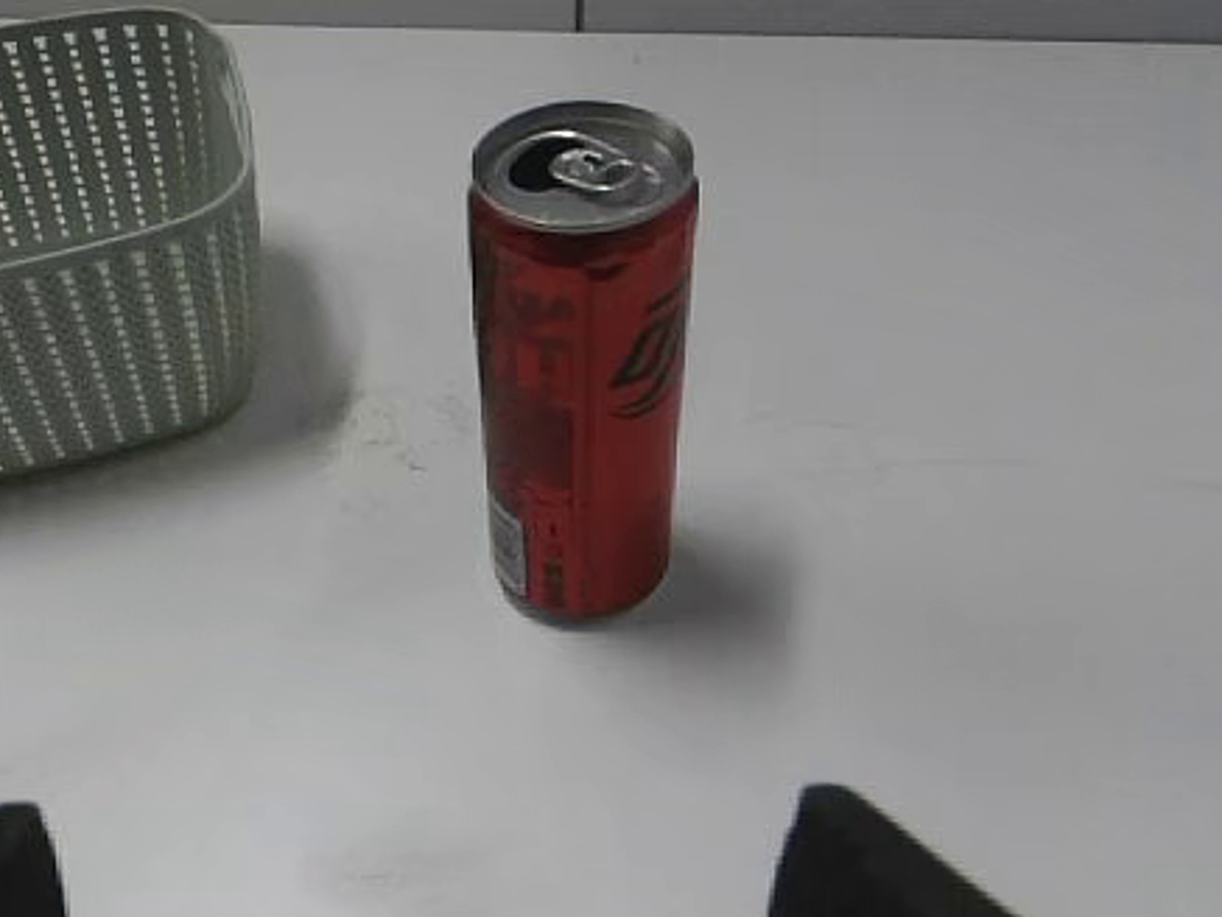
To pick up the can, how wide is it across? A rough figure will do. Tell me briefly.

Looks like 5 centimetres.

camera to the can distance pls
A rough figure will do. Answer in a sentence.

It's roughly 32 centimetres from the lens.

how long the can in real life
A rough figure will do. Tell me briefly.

14 centimetres or so.

